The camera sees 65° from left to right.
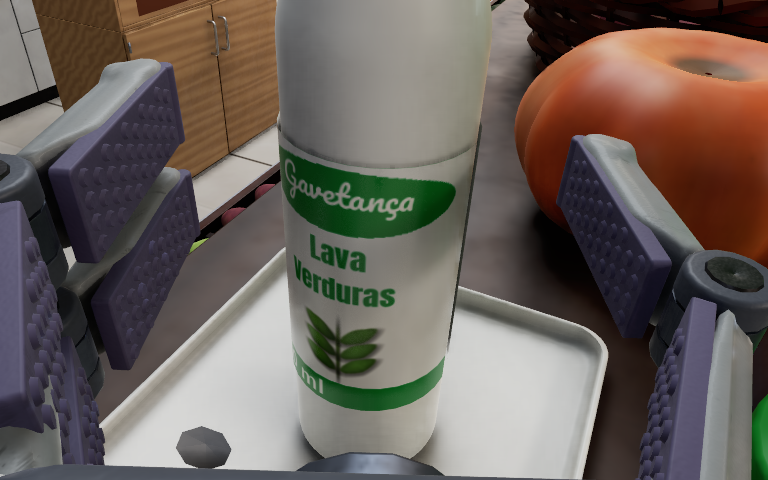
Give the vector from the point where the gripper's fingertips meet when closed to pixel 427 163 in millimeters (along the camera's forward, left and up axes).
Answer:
(7, -12, 6)

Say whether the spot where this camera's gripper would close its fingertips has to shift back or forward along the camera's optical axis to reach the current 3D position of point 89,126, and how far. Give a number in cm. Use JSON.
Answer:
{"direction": "back", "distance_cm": 3.2}

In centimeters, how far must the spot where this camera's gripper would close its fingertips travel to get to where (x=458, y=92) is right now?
2.8

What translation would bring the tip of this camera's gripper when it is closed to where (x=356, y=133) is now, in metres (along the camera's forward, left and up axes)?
(0.001, 0.004, 0.012)

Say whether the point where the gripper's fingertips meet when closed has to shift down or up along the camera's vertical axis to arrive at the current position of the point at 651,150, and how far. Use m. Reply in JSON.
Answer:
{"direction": "up", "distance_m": 0.026}

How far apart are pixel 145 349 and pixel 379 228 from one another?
0.521 feet

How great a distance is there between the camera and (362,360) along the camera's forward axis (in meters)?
0.174

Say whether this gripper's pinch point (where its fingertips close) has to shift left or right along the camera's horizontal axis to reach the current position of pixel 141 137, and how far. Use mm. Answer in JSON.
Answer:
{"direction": "left", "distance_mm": 44}

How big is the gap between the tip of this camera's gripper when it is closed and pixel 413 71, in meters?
0.026

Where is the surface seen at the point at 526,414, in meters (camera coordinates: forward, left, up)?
(0.235, -0.056, -0.068)

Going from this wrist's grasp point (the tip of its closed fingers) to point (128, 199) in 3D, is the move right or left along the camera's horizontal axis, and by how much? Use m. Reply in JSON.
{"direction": "left", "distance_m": 0.045}

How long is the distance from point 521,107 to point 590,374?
0.508ft

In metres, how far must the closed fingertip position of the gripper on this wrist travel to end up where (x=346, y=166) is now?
0.010

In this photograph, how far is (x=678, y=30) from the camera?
13.21 inches

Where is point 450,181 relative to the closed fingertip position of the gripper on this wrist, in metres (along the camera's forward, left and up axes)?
(0.014, -0.018, 0.002)

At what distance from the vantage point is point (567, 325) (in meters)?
0.265

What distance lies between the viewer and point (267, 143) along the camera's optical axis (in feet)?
10.326

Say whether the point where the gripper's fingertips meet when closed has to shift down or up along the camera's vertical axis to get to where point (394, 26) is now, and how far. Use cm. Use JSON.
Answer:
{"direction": "up", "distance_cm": 3.1}

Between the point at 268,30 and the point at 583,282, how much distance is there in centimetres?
299.0

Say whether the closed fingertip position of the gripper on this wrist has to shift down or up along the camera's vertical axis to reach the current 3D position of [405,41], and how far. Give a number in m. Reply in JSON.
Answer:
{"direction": "up", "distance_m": 0.029}
